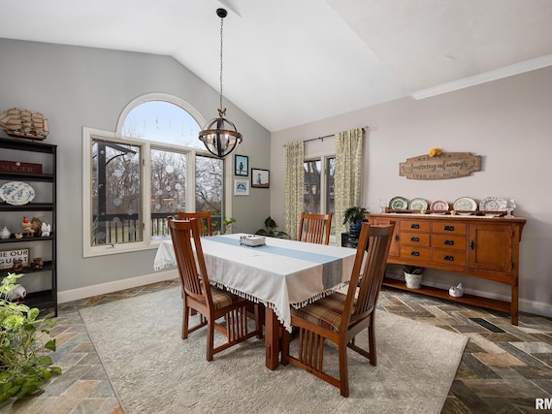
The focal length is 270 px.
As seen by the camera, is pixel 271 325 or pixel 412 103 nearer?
pixel 271 325

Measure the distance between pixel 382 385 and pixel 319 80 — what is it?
3.76 m

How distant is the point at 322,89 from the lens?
4.14 m

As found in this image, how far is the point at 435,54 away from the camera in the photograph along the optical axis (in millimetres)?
2941

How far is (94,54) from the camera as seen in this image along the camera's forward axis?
11.2 ft

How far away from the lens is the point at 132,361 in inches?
80.6

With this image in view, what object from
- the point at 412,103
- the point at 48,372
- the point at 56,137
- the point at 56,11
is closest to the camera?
the point at 48,372

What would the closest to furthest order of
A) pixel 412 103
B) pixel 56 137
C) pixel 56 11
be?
1. pixel 56 11
2. pixel 56 137
3. pixel 412 103

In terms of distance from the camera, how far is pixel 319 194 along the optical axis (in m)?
4.97

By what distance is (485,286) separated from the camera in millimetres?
3271

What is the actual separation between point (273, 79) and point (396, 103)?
1.89m

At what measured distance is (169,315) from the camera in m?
2.85

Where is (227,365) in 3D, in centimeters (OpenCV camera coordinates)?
(-36, 118, 200)

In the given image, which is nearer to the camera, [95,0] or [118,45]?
[95,0]

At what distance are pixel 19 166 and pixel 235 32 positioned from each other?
289 centimetres

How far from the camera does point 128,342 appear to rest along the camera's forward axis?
2309 mm

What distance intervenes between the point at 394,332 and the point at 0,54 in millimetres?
4867

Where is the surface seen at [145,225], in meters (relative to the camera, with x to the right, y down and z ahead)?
(-1.93, 0.27, 3.93)

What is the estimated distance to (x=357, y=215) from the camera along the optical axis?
13.2ft

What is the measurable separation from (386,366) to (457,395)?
432mm

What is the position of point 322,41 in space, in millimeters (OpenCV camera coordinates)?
(564, -2022, 3286)

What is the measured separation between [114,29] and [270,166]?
11.0ft

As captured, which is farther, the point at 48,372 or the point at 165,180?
the point at 165,180
